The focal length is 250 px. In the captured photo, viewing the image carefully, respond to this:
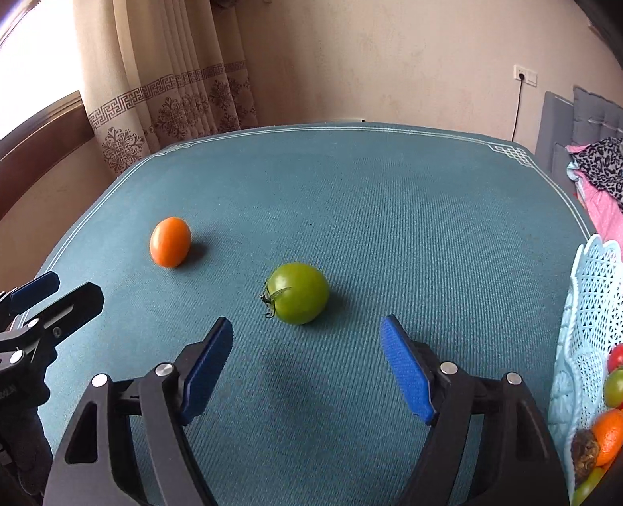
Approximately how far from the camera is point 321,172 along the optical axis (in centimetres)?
26.1

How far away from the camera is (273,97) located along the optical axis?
45.08 inches

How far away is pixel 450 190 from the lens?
21.6 cm

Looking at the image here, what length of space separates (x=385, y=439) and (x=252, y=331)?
0.099 metres

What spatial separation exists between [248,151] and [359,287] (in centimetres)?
27.6

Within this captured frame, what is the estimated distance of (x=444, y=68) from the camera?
2.740 ft

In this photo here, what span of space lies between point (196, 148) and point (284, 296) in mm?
397

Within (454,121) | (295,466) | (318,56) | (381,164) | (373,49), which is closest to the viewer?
(295,466)

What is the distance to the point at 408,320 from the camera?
13.4cm

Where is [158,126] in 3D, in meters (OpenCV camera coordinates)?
(-0.463, -0.386, 0.565)

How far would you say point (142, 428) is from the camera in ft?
0.311

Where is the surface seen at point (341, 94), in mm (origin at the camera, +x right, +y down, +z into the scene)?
(161, -827, 1081)

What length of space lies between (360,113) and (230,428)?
1.368 meters

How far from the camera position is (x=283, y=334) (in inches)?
5.44

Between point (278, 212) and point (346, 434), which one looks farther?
point (278, 212)

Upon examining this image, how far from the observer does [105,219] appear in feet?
0.867

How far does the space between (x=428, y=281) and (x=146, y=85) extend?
81.3 cm

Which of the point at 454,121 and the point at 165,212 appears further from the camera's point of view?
the point at 454,121

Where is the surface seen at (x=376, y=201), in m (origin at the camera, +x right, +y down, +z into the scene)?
(0.059, -0.047, 0.214)

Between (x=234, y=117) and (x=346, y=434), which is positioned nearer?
(x=346, y=434)

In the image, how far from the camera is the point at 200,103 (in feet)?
2.348

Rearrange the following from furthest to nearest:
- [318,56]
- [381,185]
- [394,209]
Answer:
[318,56], [381,185], [394,209]

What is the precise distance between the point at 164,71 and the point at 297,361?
78.4 cm
